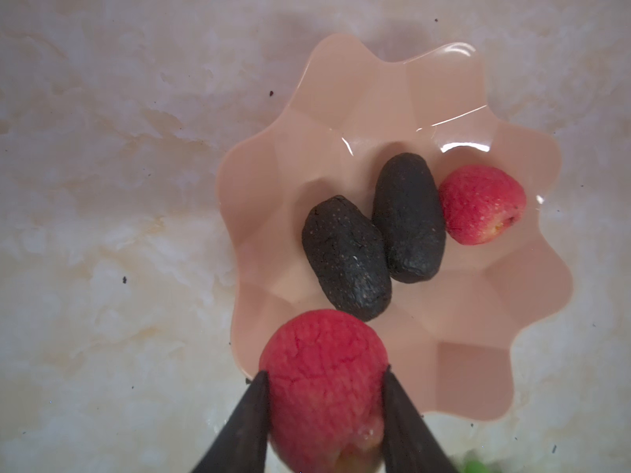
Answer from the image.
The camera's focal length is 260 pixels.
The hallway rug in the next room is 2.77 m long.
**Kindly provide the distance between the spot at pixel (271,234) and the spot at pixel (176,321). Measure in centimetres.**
Estimated: 9.8 cm.

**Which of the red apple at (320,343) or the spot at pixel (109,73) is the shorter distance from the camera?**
Closer: the red apple at (320,343)

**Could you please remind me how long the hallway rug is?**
It is 2.77 m long.

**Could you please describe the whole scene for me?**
A peach-pink dish with a wavy edge sits on a pale, marble-patterned surface, with two dark oval items and a small red, apple-like item in it. In front of the dish, a red, rounded item is at the dark gripper fingers. A blurry bit of green shows at the bottom edge.

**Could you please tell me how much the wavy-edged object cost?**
Sorry, I can't tell its price from the photo.

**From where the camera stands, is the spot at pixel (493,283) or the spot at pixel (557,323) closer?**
The spot at pixel (493,283) is closer.

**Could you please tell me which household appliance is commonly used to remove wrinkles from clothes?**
An iron.

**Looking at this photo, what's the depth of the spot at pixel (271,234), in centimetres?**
Estimated at 18.0 cm.

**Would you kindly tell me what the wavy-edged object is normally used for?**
It is normally used for holding or serving food such as fruit or snacks.

